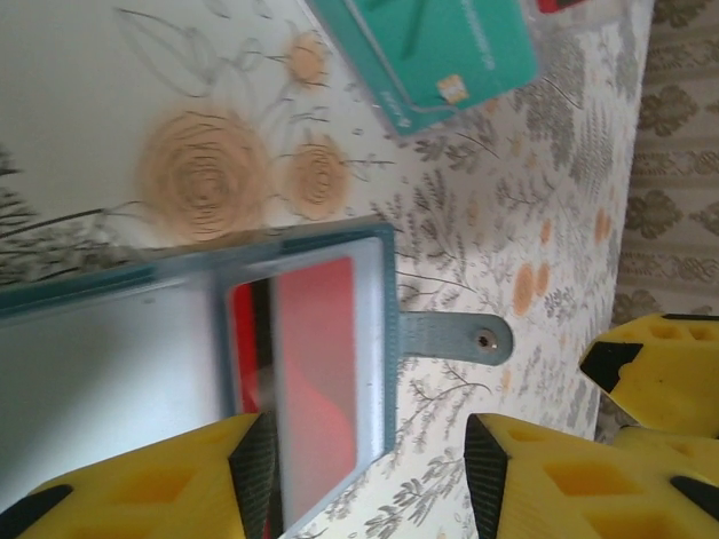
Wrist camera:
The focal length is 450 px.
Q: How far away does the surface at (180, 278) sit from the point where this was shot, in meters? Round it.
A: The surface at (180, 278) is at a depth of 0.11 meters.
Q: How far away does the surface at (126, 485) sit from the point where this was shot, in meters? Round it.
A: The surface at (126, 485) is at a depth of 0.07 meters.
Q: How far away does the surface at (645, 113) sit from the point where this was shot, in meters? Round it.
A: The surface at (645, 113) is at a depth of 0.62 meters.
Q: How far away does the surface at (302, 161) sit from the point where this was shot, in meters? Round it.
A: The surface at (302, 161) is at a depth of 0.15 meters.
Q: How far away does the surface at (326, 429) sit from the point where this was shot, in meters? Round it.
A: The surface at (326, 429) is at a depth of 0.16 meters.
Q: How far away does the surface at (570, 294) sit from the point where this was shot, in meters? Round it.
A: The surface at (570, 294) is at a depth of 0.42 meters.
